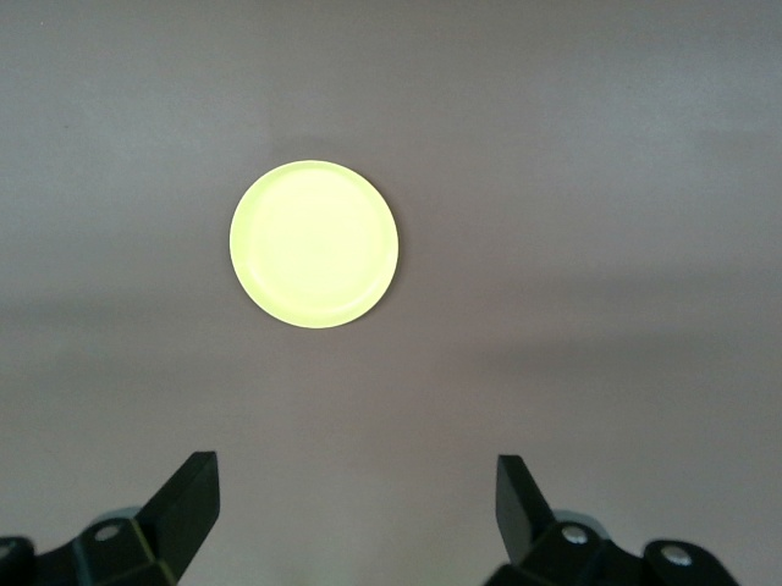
Question: How far away is the yellow plate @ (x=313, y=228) from the hand's fingertips? I need it in cm. Round it.
Answer: The yellow plate is 39 cm away.

